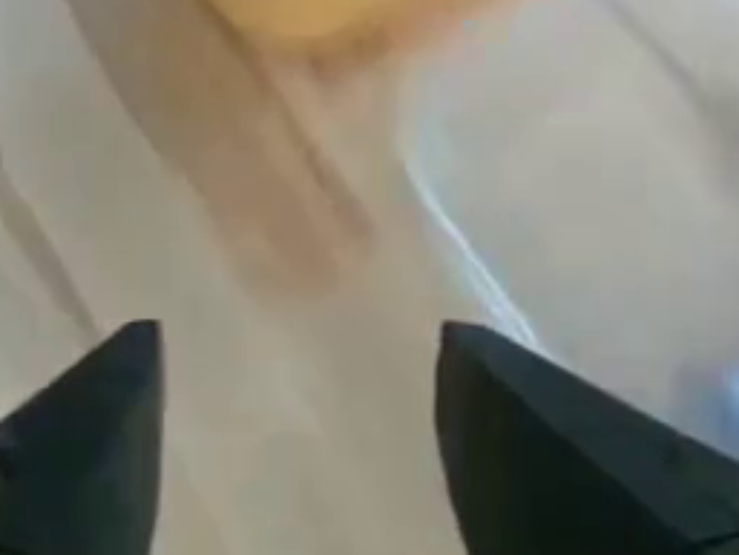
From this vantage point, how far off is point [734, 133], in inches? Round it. 11 inches
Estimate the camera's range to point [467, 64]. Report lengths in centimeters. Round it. 29 centimeters
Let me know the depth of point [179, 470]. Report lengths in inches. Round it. 11 inches
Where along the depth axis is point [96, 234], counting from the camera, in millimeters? 283 millimeters
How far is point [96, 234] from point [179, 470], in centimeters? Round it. 8 centimeters
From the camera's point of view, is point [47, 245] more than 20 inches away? no
